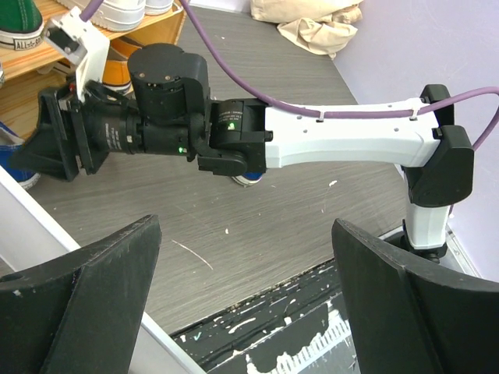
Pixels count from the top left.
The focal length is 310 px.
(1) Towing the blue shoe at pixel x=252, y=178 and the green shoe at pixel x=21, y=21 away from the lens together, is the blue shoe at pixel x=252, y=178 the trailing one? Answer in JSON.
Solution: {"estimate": "no"}
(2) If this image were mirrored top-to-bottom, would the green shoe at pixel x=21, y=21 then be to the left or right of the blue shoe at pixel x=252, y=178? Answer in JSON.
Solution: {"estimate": "left"}
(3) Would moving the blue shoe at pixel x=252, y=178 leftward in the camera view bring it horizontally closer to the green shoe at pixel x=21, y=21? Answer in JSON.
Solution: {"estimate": "yes"}
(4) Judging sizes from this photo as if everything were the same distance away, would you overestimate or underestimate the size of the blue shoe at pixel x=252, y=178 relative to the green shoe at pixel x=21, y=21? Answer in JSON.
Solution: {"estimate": "underestimate"}
